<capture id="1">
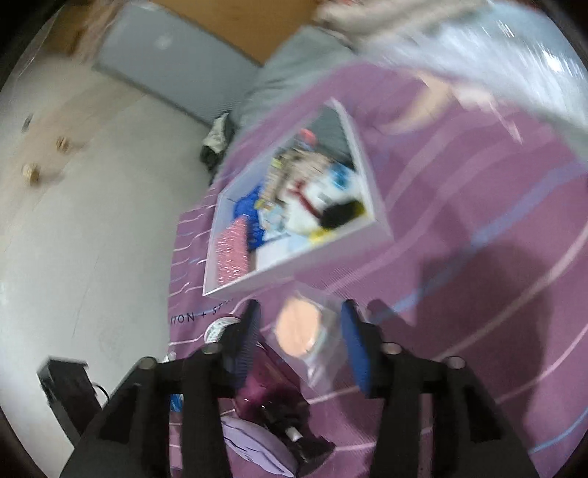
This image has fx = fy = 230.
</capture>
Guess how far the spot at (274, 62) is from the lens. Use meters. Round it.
Looks like 0.63 meters.
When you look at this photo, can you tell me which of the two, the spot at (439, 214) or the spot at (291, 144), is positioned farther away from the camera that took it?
Probably the spot at (291, 144).
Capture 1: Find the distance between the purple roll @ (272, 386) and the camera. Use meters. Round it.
Approximately 0.14 meters.
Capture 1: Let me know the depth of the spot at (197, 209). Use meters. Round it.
Estimated at 0.54 meters.
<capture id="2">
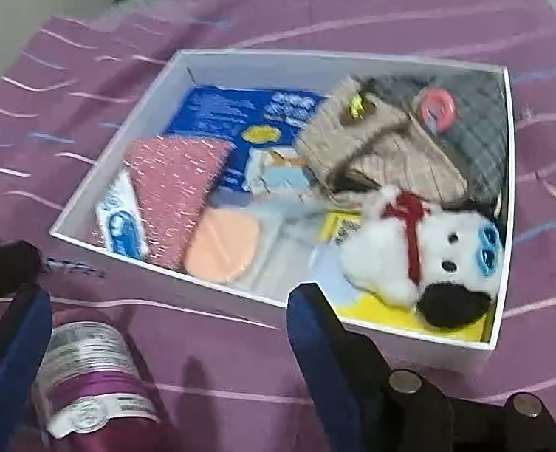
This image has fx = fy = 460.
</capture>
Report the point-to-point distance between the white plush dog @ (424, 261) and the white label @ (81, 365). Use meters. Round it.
Best guess: 0.16 meters.
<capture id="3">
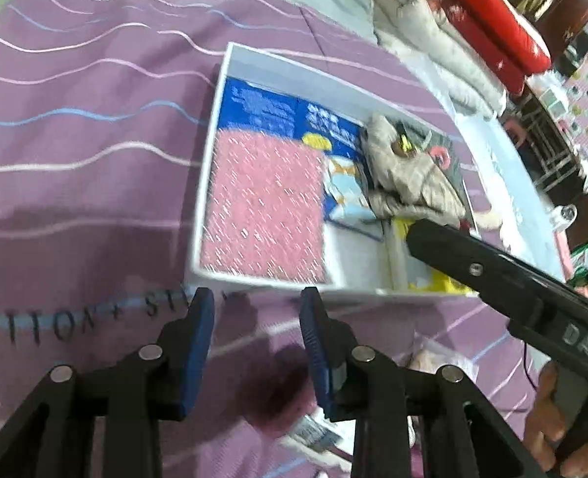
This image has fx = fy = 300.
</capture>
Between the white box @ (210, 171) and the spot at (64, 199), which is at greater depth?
It would be the white box @ (210, 171).
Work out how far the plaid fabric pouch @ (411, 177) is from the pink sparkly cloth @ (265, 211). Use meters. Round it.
Close to 0.13 meters.
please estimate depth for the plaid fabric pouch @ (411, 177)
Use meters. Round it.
Close to 0.23 meters.
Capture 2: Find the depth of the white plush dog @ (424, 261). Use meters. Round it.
The camera is 0.19 meters from the white plush dog @ (424, 261).
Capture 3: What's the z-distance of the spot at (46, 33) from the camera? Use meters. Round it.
That's 0.14 meters.
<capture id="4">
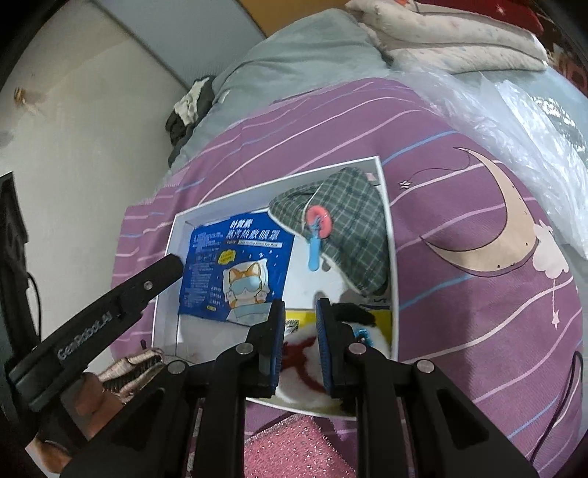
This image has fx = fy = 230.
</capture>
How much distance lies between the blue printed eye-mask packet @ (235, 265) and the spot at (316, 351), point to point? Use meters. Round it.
The distance is about 0.14 meters.
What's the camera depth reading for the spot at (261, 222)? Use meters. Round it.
Its depth is about 0.24 meters.
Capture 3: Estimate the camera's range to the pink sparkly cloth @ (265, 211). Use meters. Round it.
Close to 0.18 meters.
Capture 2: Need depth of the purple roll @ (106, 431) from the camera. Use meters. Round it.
Estimated at 0.17 meters.
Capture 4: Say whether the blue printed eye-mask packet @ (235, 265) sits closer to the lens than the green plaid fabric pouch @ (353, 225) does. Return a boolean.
False
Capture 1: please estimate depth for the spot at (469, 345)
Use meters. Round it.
Roughly 0.09 meters from the viewpoint.
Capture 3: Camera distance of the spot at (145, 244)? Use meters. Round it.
It's 0.15 meters away.
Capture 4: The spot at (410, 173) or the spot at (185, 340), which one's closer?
That's the spot at (410, 173).
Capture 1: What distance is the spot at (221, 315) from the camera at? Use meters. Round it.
The depth is 0.31 meters.
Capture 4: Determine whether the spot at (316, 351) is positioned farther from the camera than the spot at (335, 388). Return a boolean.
True
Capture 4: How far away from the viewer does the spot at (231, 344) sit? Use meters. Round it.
Roughly 0.21 meters.
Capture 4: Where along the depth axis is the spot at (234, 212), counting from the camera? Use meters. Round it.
Around 0.26 meters.
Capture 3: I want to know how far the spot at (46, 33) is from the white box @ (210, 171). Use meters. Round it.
Straight line: 0.20 meters.
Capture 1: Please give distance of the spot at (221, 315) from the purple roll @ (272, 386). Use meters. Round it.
About 0.19 meters, straight-line.
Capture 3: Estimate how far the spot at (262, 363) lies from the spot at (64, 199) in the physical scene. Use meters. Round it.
Roughly 0.14 meters in a straight line.
